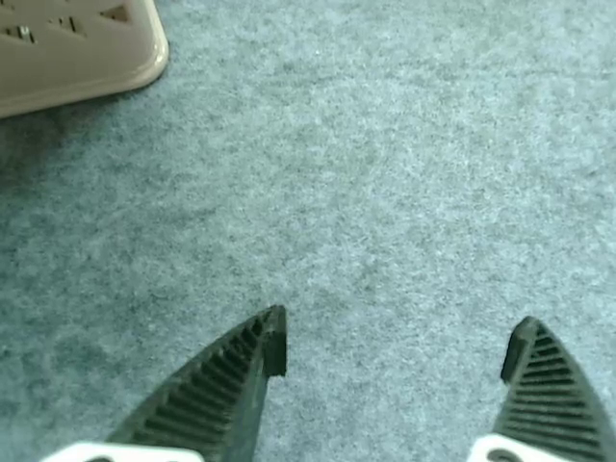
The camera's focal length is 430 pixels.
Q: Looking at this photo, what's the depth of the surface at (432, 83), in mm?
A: about 196 mm
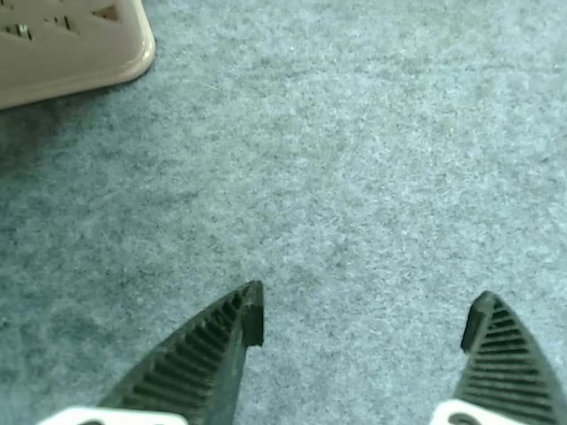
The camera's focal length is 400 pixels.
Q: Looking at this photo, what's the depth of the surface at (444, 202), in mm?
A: about 179 mm
